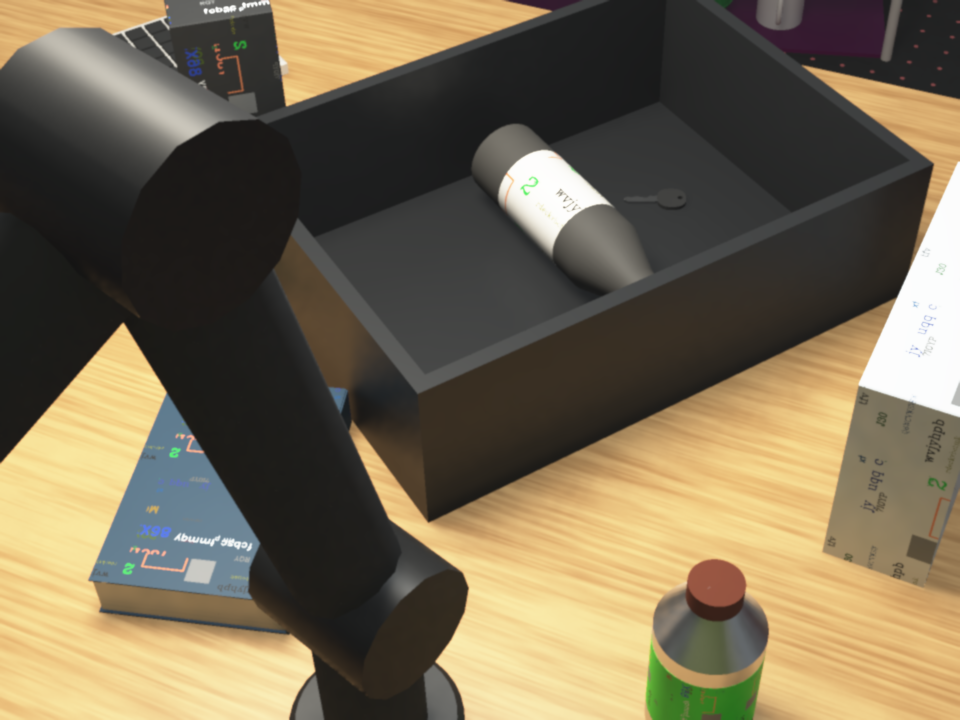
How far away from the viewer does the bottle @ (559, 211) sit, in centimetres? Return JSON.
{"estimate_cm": 108.4}
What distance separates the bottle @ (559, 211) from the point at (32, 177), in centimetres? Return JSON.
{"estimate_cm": 65.0}
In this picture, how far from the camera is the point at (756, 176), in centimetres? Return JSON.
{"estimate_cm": 118.5}
